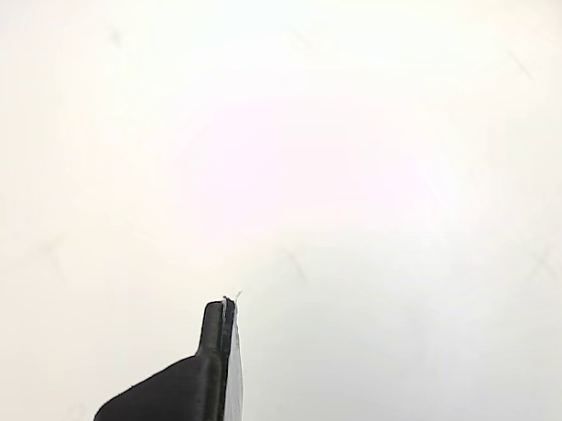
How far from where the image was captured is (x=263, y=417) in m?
0.223

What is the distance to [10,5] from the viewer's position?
0.316 meters

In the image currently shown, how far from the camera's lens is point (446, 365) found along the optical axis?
226 millimetres

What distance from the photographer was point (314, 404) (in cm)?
22.4
